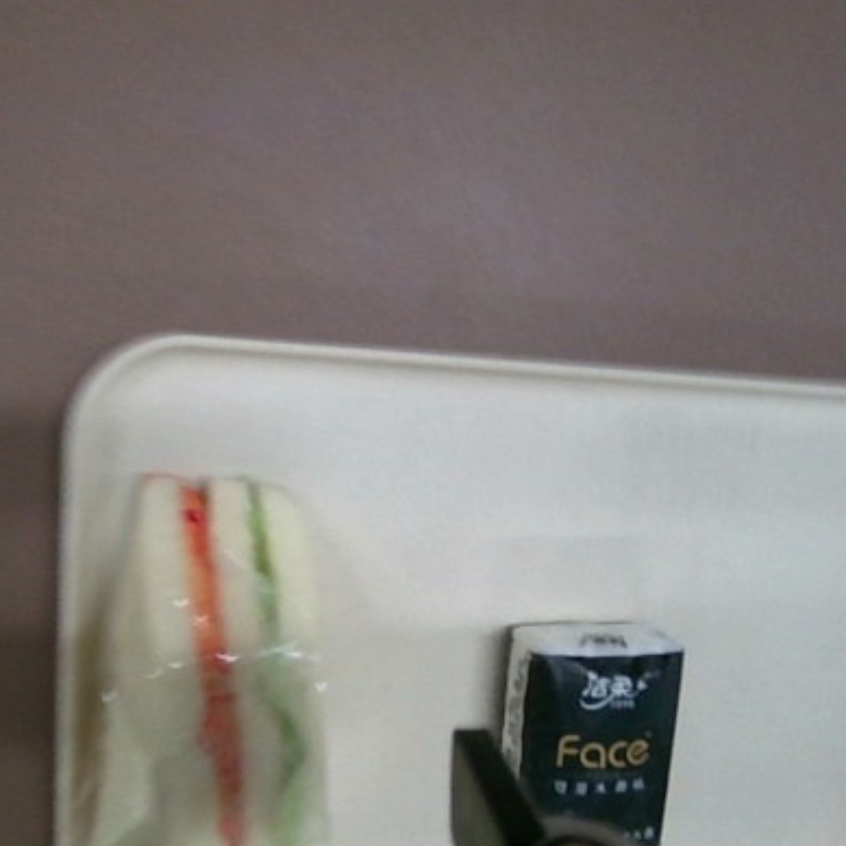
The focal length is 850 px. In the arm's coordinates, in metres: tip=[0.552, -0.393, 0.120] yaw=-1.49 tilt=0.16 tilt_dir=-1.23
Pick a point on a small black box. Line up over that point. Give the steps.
Small black box: pixel (592, 729)
Where the gripper would land: (233, 627)
Error right in the image ≈ 0.115 m
Error up in the image ≈ -0.046 m
Image right, in the arm's axes = (cos(yaw), sin(yaw)) = (cos(-1.49), sin(-1.49)) = (0.081, -0.997)
Image up, in the arm's axes = (-sin(yaw), cos(yaw)) = (0.997, 0.081)
Move = error right · image right + error up · image up = 0.115 · (0.081, -0.997) + (-0.046) · (0.997, 0.081) = (-0.037, -0.118) m
Goal = tip + move = (0.552, -0.393) + (-0.037, -0.118) = (0.515, -0.511) m
Distance to move = √((-0.037)² + (-0.118)²) = 0.124 m
Lined up already (within 0.02 m)? 0.124 ≥ 0.02, so no
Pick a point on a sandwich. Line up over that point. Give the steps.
Sandwich: pixel (214, 742)
Where the gripper would land: (233, 627)
Error right in the image ≈ -0.007 m
Error up in the image ≈ -0.027 m
Image right, in the arm's axes = (cos(yaw), sin(yaw)) = (cos(-1.49), sin(-1.49)) = (0.081, -0.997)
Image up, in the arm's axes = (-sin(yaw), cos(yaw)) = (0.997, 0.081)
Move = error right · image right + error up · image up = -0.007 · (0.081, -0.997) + (-0.027) · (0.997, 0.081) = (-0.027, 0.005) m
Goal = tip + move = (0.552, -0.393) + (-0.027, 0.005) = (0.525, -0.388) m
Distance to move = √((-0.027)² + 0.005²) = 0.027 m
Lined up already (within 0.02 m)? 0.027 ≥ 0.02, so no
